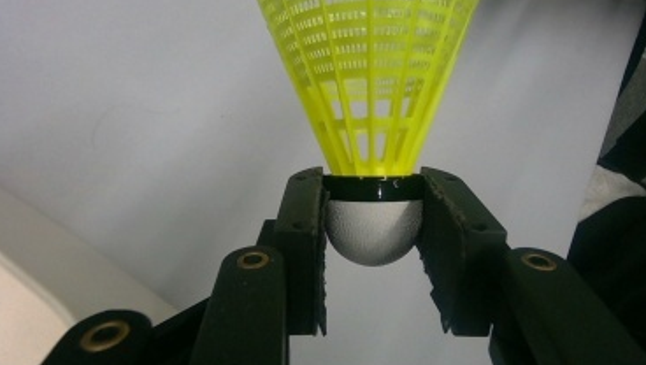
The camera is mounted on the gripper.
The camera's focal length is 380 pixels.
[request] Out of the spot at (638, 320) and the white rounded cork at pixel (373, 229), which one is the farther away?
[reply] spot at (638, 320)
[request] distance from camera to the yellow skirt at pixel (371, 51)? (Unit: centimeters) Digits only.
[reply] 7
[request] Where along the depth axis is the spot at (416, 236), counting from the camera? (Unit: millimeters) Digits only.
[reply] 95
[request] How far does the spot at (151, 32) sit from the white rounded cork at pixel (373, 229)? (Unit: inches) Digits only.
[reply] 12
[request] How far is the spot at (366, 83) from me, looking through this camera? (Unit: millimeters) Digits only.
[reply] 76
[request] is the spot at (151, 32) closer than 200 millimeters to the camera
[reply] no
